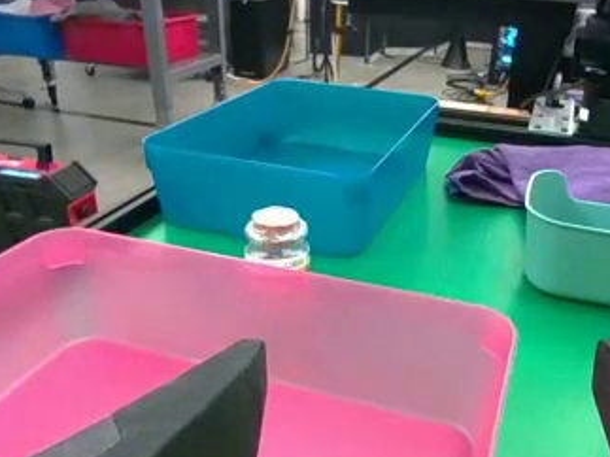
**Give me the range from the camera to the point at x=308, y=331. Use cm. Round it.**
approximately 31 centimetres

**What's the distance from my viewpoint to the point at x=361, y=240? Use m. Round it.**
approximately 0.46 metres

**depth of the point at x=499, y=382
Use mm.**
approximately 242 millimetres

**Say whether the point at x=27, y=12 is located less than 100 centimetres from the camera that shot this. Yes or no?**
no

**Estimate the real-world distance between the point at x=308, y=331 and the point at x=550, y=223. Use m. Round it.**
approximately 0.17 metres

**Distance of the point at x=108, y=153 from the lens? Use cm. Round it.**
approximately 331 centimetres

